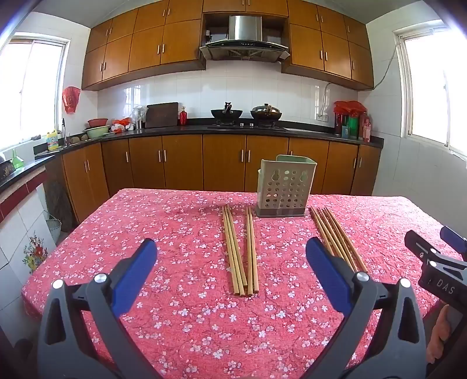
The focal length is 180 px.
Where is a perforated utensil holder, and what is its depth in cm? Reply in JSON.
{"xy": [286, 178], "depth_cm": 40.7}
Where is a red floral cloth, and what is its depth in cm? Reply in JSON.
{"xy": [187, 321], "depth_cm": 18.3}
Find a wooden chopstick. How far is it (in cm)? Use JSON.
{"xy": [226, 226], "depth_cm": 39.2}
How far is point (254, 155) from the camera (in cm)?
158.9
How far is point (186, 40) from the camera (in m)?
1.32
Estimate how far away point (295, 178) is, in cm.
40.6
